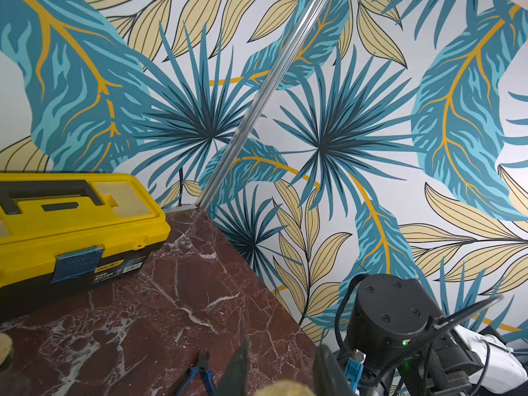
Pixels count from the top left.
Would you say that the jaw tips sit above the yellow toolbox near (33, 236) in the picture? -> No.
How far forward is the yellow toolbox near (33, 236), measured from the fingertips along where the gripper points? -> 9.4 inches.
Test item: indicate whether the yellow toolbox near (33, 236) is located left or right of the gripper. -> The answer is left.
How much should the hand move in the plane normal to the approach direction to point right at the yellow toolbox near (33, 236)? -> You'd move 14.0 inches left and 3.7 inches down.
